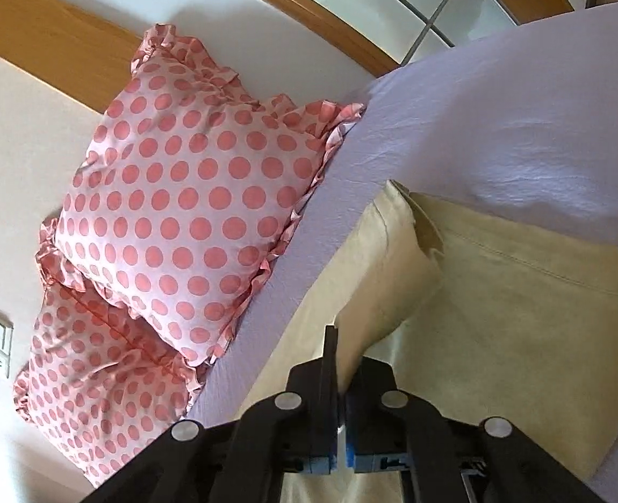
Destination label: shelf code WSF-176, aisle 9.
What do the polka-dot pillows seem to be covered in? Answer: The pillows seem to be covered in fabric.
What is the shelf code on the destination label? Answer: The shelf code is WSF-176.
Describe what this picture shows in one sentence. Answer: A black gripper pinches a piece of tan cloth lying on a purple surface, with two pink ruffled pillows with darker polka dots nearby.
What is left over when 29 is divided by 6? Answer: The remainder is 5.
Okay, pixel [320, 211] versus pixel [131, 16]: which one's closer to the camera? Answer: Looks like pixel [320, 211].
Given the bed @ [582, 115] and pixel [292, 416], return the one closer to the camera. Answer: Pixel [292, 416] is nearer the lens.
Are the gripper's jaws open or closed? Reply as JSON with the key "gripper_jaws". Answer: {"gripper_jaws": "closed"}
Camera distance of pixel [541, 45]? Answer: Estimated at 15.4 centimeters.
